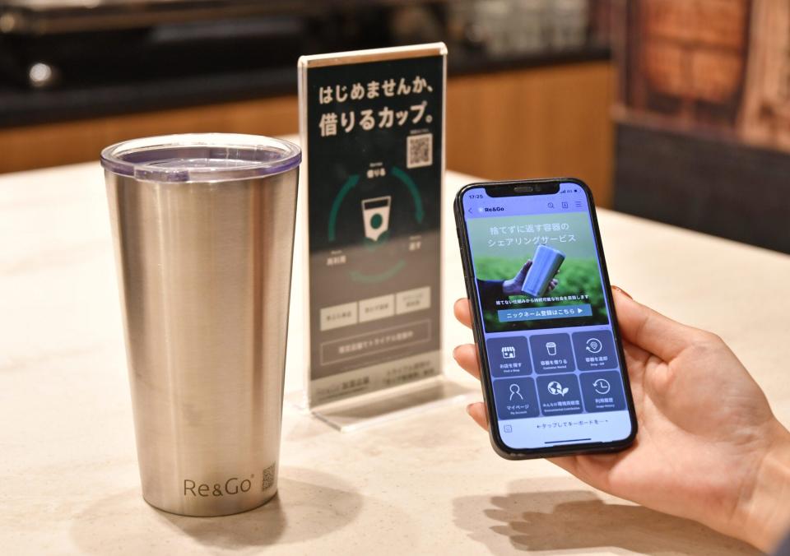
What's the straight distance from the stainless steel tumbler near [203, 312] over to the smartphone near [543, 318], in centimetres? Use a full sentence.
Going straight from the stainless steel tumbler near [203, 312] to the smartphone near [543, 318] covers 18.1 cm.
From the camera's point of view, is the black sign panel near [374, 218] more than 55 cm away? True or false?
True.
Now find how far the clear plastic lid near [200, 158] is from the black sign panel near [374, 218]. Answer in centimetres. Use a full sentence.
Going straight from the black sign panel near [374, 218] to the clear plastic lid near [200, 158] covers 15.0 cm.
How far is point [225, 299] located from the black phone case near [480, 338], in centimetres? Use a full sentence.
The Euclidean distance from point [225, 299] to the black phone case near [480, 338] measures 13.9 cm.
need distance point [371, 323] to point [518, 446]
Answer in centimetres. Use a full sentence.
A straight line from point [371, 323] to point [518, 446] would be 17.9 cm long.
